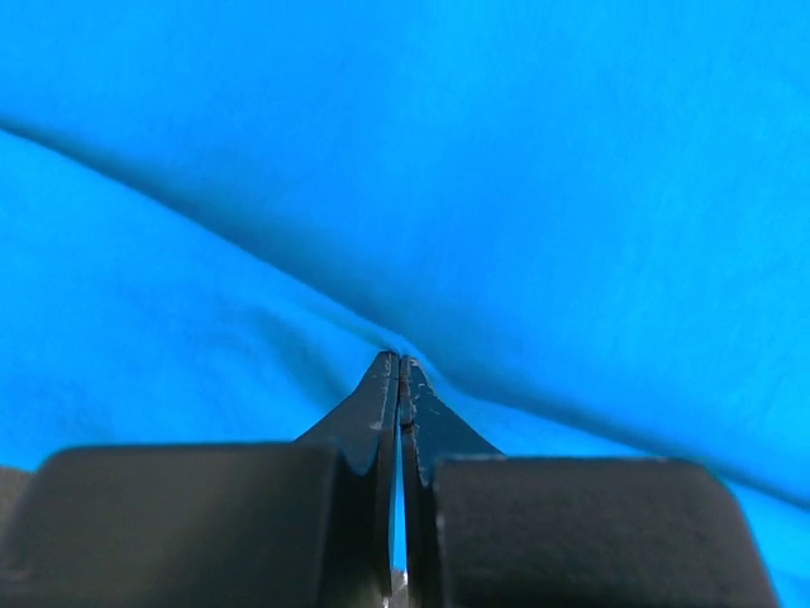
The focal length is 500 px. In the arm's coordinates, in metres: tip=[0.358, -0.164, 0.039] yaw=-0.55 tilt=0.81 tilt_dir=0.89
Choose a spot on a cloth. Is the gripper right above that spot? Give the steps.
Cloth: at (544, 199)
Spot straight below the gripper: (390, 357)
Gap right in the image ≈ 0.055 m
Gap up in the image ≈ 0.057 m
Image right, in the arm's axes = (cos(yaw), sin(yaw)) = (cos(-0.55), sin(-0.55)) = (0.853, -0.523)
Image up, in the arm's axes = (-sin(yaw), cos(yaw)) = (0.523, 0.853)
Move = gap right * image right + gap up * image up = 0.055 * (0.853, -0.523) + 0.057 * (0.523, 0.853) = (0.077, 0.020) m
Goal = tip + move = (0.358, -0.164) + (0.077, 0.020) = (0.435, -0.144) m
Distance to move = sqrt(0.077^2 + 0.020^2) = 0.080 m
Lined up (within 0.02 m)? 0.080 >= 0.02, so no
